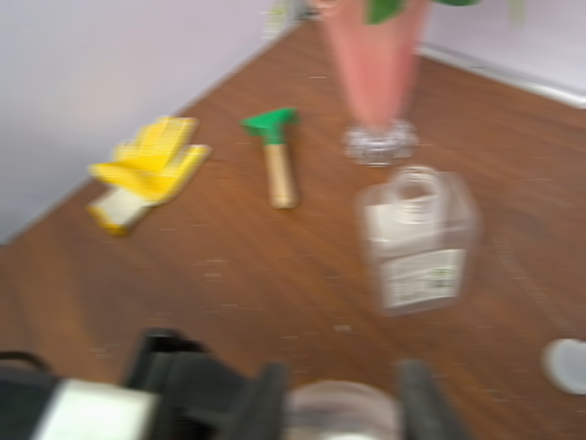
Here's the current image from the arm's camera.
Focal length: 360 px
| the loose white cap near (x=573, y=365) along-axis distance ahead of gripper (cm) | 15.3 |
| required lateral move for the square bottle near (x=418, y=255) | right |
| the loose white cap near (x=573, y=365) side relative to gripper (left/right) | right |
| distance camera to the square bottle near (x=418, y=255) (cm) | 28.1 |
